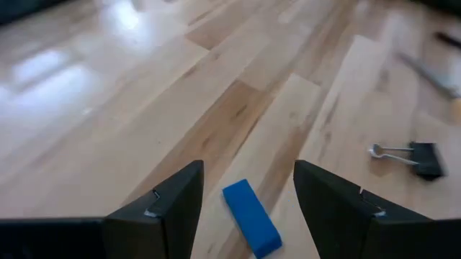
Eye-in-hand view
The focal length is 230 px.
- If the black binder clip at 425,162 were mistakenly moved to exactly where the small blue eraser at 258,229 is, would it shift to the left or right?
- Left
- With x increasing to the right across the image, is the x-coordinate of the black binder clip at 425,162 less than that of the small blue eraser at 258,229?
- No
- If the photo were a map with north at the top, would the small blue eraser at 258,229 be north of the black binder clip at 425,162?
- No
